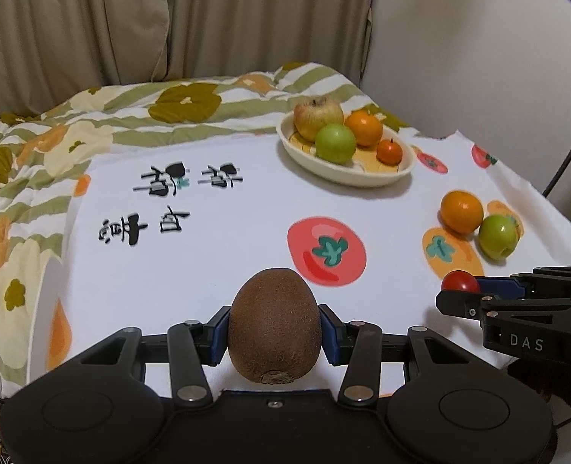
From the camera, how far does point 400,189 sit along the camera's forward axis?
1.169 ft

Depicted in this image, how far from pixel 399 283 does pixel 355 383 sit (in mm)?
202

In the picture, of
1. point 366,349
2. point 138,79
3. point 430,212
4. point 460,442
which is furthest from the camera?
point 138,79

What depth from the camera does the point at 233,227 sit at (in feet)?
0.893

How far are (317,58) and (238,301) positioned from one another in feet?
5.104

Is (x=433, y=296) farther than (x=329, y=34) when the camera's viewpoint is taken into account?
No

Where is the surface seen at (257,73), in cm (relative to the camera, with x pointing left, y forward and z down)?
(12.3, 118.0, -74.9)

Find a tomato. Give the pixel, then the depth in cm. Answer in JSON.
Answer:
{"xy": [459, 281], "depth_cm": 17.9}

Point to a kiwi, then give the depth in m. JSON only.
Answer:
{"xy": [275, 326], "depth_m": 0.120}

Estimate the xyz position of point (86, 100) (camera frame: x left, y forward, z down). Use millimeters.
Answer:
(857, 905, -593)

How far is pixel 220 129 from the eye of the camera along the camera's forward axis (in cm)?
77.7

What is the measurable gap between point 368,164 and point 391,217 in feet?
0.338

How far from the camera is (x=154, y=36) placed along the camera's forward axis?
850mm

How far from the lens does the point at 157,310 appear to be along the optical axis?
19.9 centimetres

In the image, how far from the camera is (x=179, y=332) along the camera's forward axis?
0.315 feet

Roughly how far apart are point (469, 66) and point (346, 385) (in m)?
1.187

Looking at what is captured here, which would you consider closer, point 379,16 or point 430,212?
point 430,212

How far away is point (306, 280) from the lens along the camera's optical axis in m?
0.238

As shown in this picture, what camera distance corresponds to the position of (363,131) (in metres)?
0.386
